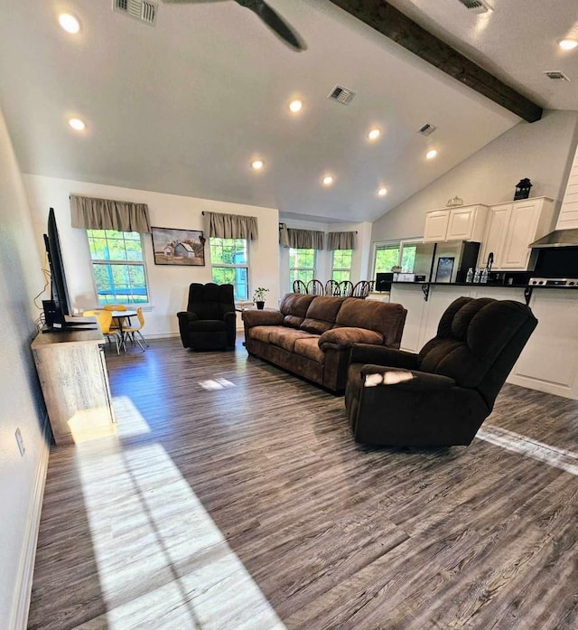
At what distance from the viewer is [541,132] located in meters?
4.39

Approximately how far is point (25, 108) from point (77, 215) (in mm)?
1475

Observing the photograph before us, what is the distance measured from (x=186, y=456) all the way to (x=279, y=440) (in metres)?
0.66

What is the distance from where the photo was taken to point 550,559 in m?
1.22

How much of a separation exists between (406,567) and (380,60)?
4.55m

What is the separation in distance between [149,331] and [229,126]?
12.2 ft

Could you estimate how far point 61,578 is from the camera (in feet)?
3.63

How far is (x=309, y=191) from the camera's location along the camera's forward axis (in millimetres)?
5559

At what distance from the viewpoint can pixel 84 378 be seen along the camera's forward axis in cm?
194

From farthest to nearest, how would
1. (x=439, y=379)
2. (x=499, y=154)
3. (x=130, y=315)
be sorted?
(x=499, y=154) → (x=130, y=315) → (x=439, y=379)

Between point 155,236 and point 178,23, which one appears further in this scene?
point 155,236

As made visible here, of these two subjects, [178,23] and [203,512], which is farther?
[178,23]

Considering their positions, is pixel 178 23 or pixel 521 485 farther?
pixel 178 23

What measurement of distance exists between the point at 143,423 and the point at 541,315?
4.12m

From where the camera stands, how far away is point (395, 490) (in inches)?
62.7

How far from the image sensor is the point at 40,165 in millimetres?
3904

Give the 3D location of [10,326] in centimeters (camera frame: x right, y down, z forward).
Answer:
(-160, 7, 155)

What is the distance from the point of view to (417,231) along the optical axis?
20.5ft

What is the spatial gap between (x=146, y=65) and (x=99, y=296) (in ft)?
11.4

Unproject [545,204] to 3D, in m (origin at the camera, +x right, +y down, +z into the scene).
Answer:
(4.04, -1.73, 4.25)

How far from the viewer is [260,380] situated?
3.14m

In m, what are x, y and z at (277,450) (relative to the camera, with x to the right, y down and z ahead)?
(-0.08, 0.97, 1.92)

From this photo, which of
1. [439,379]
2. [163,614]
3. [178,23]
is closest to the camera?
[163,614]
